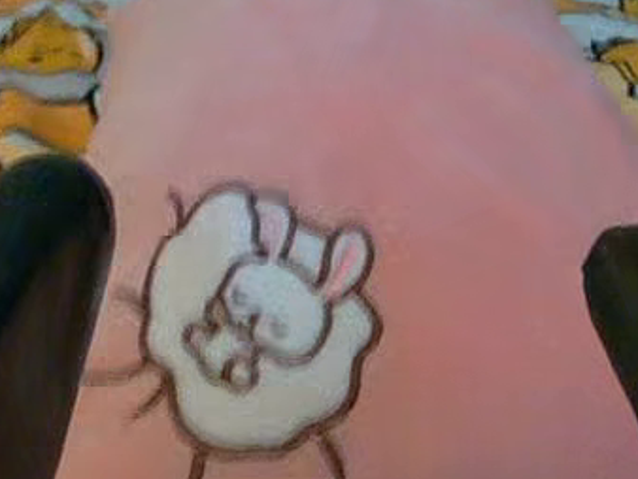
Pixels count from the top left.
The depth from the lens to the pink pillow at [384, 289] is 22 cm.
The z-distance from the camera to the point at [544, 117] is 26 cm.
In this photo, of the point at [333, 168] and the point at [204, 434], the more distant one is the point at [333, 168].
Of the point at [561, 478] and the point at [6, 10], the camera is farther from the point at [6, 10].
